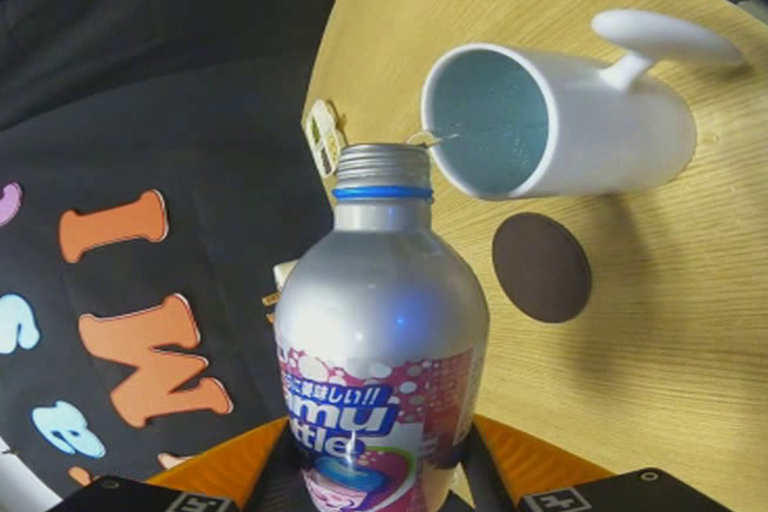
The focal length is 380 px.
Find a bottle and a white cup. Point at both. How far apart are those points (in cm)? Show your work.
Bottle: at (381, 315), depth ≈ 9.3 cm
White cup: at (558, 123), depth ≈ 8.2 cm
Difference in the image plane ≈ 7.3 cm
Depth difference = 9.3 − 8.2 = 1.1 cm
Straight-line distance = √(difference in the image plane² + depth difference²) = √(7.3² + 1.1²) = 7.4 cm
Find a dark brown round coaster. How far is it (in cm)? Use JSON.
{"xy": [541, 268], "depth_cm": 20.4}
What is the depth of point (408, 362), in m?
0.094
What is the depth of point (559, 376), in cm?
22.2
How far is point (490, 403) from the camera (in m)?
0.320
